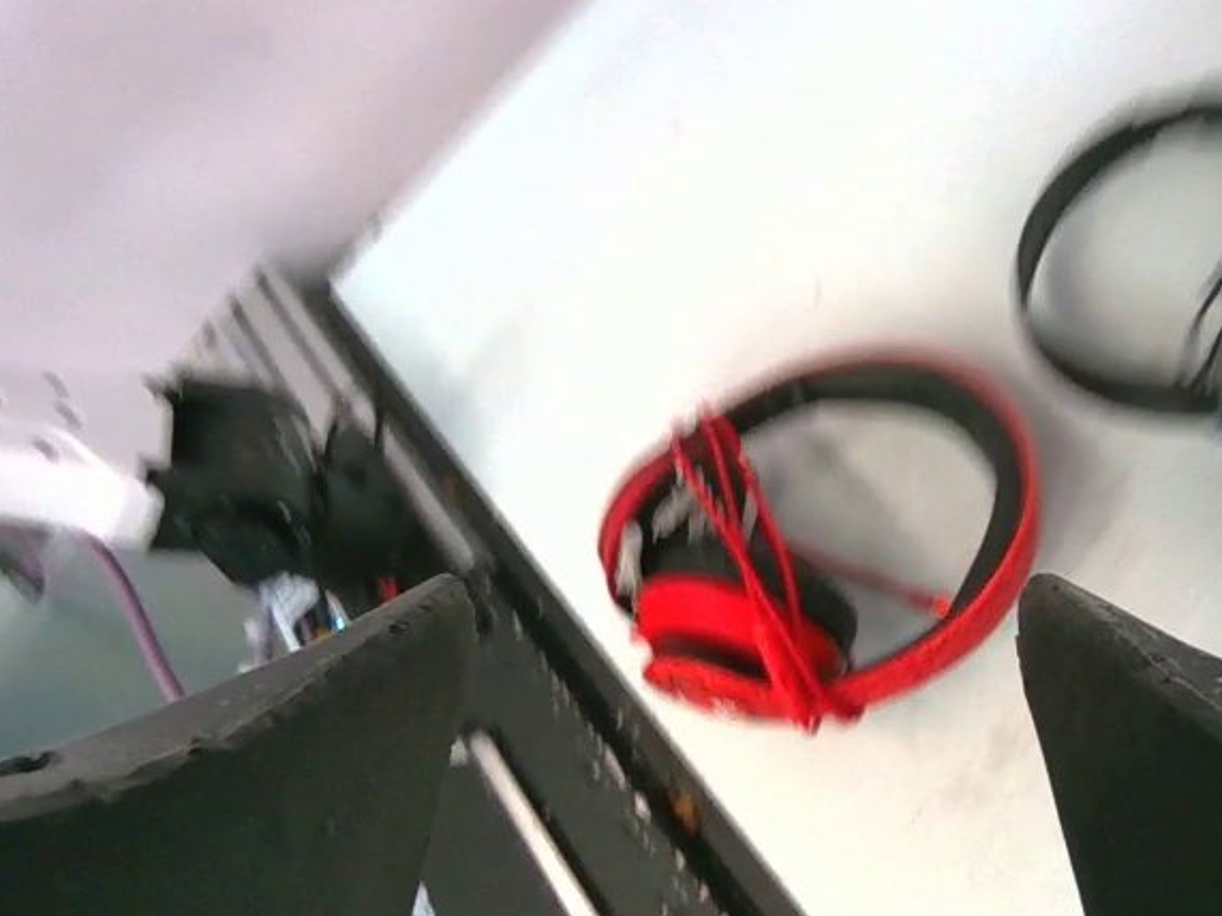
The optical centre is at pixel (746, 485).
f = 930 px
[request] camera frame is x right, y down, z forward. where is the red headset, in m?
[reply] (-0.004, 0.045, 0.356)
